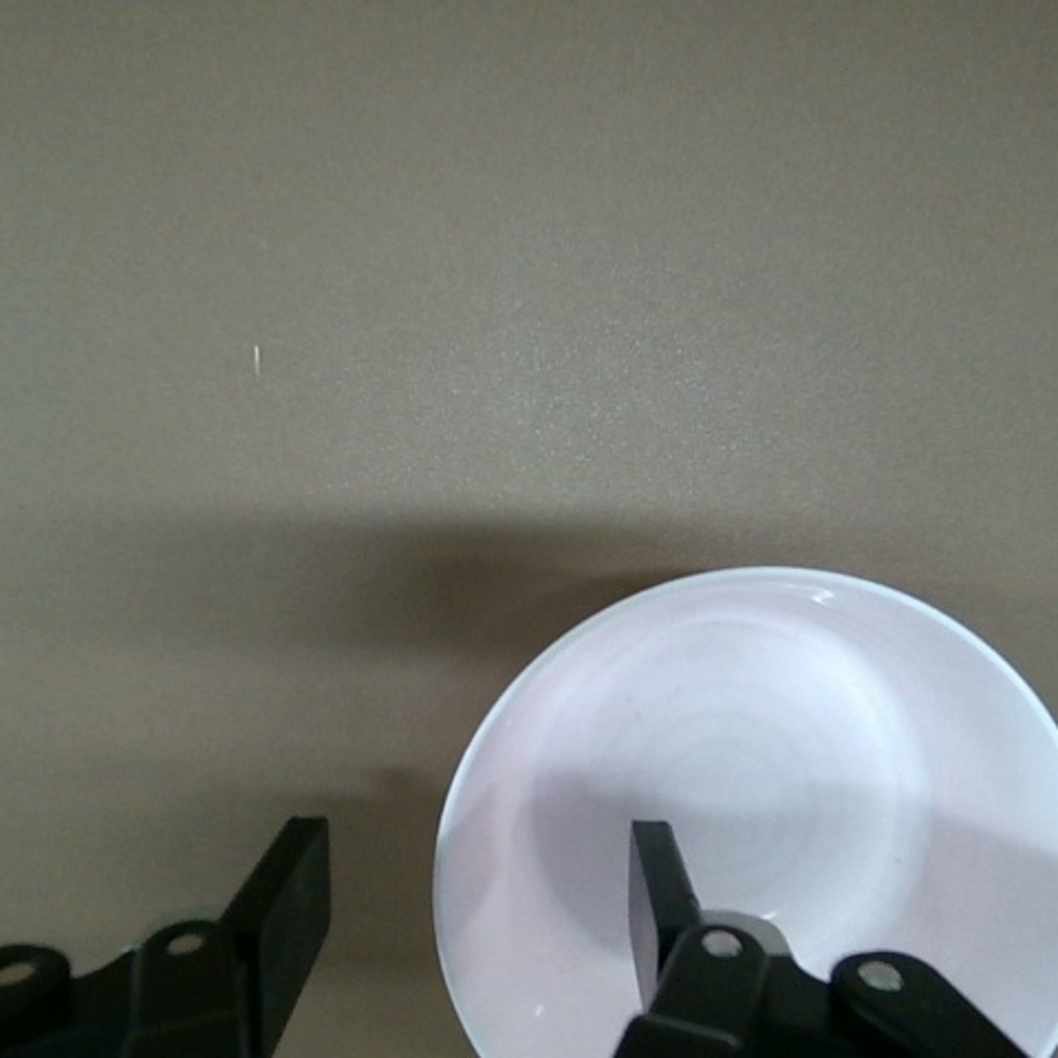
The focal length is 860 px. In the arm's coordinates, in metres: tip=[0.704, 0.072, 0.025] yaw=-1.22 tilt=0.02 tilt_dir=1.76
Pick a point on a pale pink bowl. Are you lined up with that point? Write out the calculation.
Pale pink bowl: at (812, 772)
Spot straight below the gripper: (481, 842)
Error right in the picture ≈ 0.074 m
Error up in the picture ≈ 0.005 m
Picture right, in the arm's axes = (cos(yaw), sin(yaw)) = (cos(-1.22), sin(-1.22)) = (0.344, -0.939)
Picture up, in the arm's axes = (-sin(yaw), cos(yaw)) = (0.939, 0.344)
Move = error right × picture right + error up × picture up = 0.074 × (0.344, -0.939) + 0.005 × (0.939, 0.344) = (0.030, -0.068) m
Goal = tip + move = (0.704, 0.072) + (0.030, -0.068) = (0.734, 0.004) m
Length of the move = √(0.030² + (-0.068)²) = 0.074 m
Lined up (within 0.02 m)? 0.074 ≥ 0.02, so no
